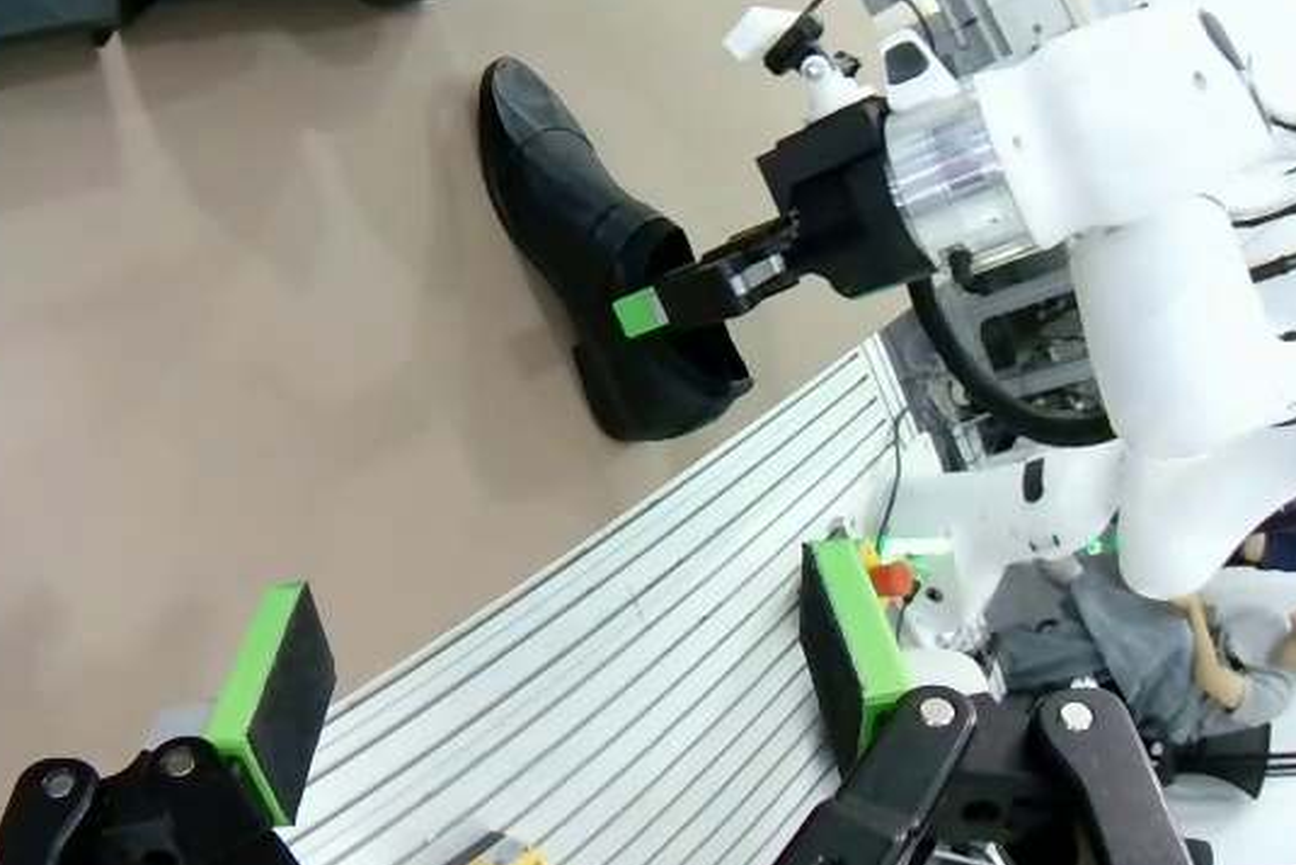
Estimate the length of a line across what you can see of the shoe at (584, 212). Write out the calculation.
Physical size ≈ 27.3 cm
Opposite edges: (510, 58), (689, 429)
Size in pixels = sqrt((689 - 510)^2 + (429 - 58)^2) = 412 px
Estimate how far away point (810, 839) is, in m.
0.07
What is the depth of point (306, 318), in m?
0.47
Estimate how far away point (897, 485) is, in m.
0.96
